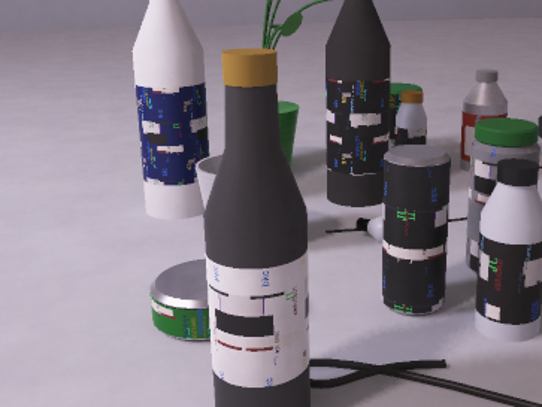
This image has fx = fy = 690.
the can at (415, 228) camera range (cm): 53.4
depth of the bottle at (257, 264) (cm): 38.8
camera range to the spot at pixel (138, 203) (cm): 86.0
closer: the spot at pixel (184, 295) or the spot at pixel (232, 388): spot at pixel (232, 388)
